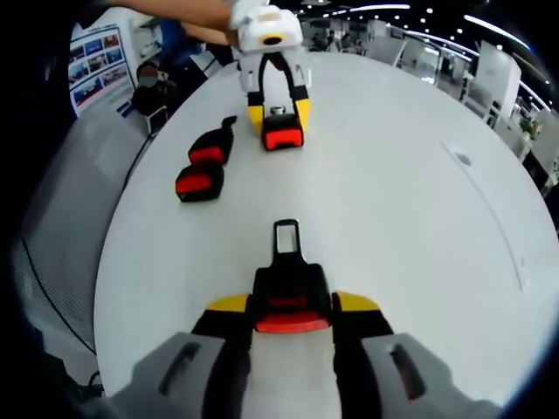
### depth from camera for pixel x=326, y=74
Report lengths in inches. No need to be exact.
19 in

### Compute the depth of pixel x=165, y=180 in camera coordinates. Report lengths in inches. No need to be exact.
9 in

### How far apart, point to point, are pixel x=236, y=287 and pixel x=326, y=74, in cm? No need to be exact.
67 cm

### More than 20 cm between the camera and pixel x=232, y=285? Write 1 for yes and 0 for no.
0

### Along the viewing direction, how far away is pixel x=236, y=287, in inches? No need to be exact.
5 in

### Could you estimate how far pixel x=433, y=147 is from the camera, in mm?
223 mm

